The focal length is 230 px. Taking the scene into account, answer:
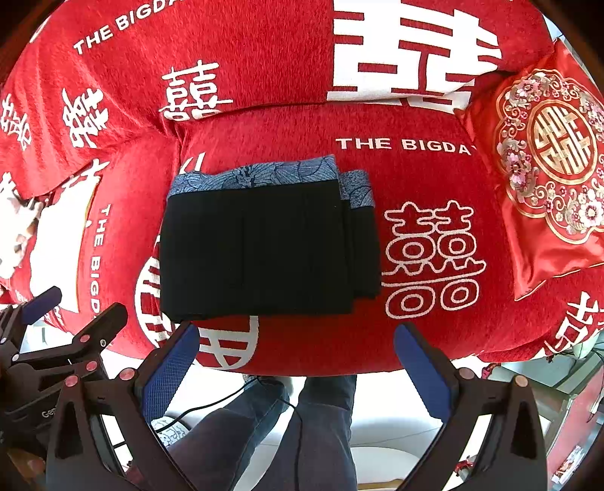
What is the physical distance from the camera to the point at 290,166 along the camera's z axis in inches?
10.74

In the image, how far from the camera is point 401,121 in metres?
0.357

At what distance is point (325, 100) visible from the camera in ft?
1.190

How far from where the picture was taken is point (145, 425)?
0.045 metres

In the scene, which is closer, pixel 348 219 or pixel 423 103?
pixel 348 219

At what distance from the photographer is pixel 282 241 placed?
0.872ft

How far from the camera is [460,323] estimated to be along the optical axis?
0.289m

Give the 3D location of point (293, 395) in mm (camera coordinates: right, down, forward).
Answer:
(-17, 476, 708)

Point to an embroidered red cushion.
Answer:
(547, 159)

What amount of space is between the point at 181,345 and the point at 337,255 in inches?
7.67

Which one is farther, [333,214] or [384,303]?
[384,303]

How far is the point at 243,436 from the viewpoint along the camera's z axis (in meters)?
0.348

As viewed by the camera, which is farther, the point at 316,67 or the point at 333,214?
the point at 316,67

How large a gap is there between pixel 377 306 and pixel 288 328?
12.9 centimetres

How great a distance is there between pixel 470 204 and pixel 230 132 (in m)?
0.463

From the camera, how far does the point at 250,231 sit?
0.888ft

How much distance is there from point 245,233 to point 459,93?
530mm

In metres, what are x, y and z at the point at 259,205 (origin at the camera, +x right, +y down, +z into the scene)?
(-0.047, -0.063, 0.274)
